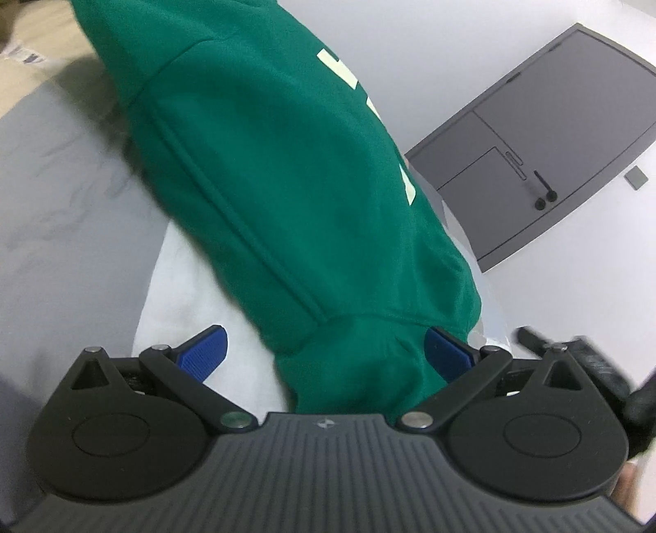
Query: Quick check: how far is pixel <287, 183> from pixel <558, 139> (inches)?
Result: 62.5 inches
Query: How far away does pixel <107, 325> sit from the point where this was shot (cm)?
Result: 12.0 centimeters
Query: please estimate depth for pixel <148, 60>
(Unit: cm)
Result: 13.3 centimeters
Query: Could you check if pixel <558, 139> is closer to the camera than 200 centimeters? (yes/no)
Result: Yes
